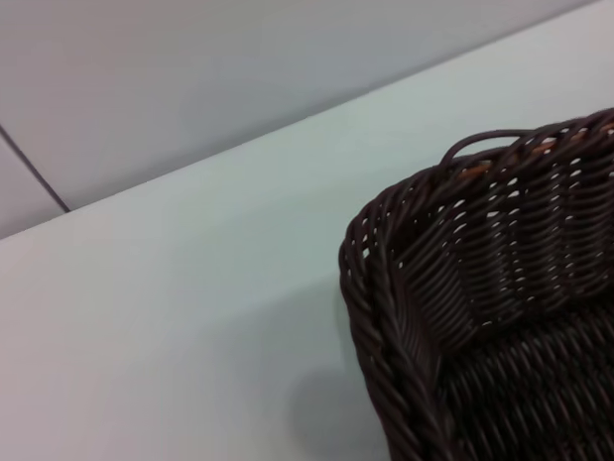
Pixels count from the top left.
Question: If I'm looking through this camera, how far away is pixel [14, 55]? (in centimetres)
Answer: Approximately 31.4 centimetres

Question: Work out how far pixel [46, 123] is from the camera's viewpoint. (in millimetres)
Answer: Approximately 352 millimetres

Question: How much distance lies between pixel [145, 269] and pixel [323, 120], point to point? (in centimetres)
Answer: Approximately 15.4 centimetres

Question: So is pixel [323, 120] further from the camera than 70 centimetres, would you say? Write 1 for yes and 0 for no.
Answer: 0

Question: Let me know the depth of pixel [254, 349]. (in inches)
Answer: Approximately 12.5 inches

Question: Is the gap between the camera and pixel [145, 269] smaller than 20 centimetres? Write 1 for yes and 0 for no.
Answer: 0

